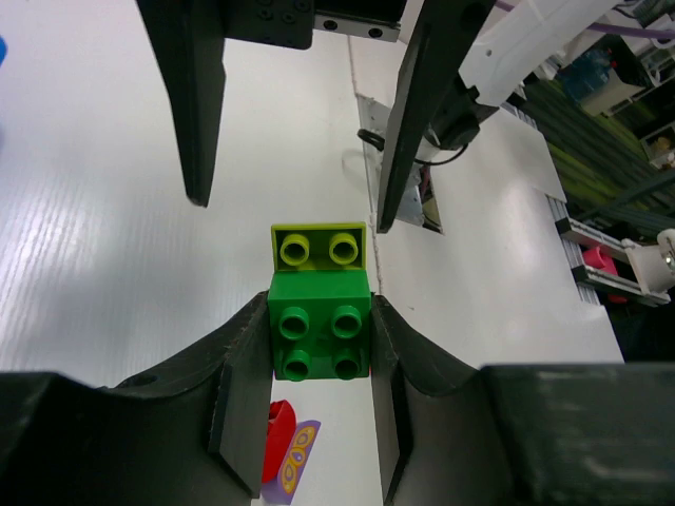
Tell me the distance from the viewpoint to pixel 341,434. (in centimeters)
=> 37.6
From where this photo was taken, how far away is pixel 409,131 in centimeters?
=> 15.0
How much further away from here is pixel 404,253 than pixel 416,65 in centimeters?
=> 38.8
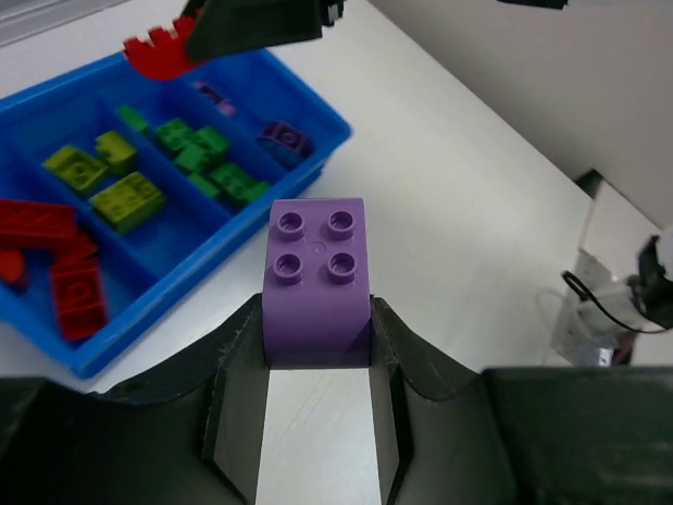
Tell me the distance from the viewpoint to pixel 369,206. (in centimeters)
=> 53.5
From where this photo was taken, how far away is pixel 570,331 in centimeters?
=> 57.4
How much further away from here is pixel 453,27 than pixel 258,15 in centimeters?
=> 49.2
